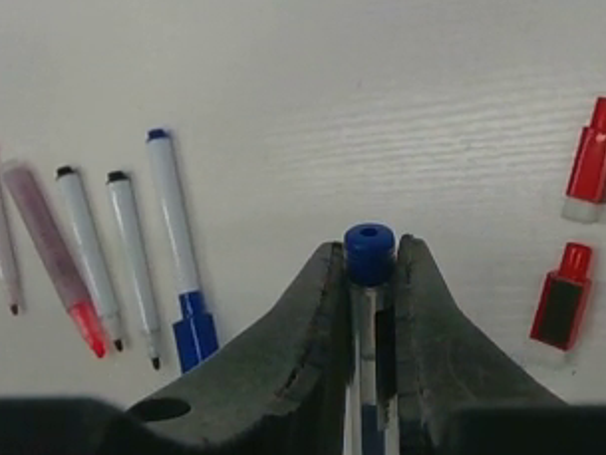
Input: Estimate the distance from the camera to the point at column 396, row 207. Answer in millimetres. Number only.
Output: 287
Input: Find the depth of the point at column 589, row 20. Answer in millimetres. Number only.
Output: 245
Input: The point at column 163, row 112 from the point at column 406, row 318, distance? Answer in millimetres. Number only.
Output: 261
